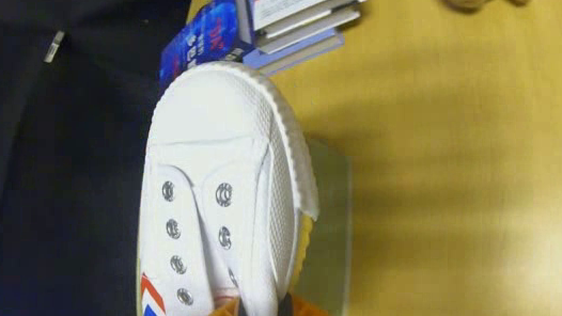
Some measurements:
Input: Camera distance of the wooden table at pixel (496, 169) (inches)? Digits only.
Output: 13.1
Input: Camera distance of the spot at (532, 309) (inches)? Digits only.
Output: 10.5
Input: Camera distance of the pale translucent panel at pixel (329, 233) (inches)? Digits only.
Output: 15.3
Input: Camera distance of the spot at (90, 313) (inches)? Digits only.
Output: 34.7
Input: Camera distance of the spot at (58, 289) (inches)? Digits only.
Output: 32.8
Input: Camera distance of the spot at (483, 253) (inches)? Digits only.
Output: 12.7
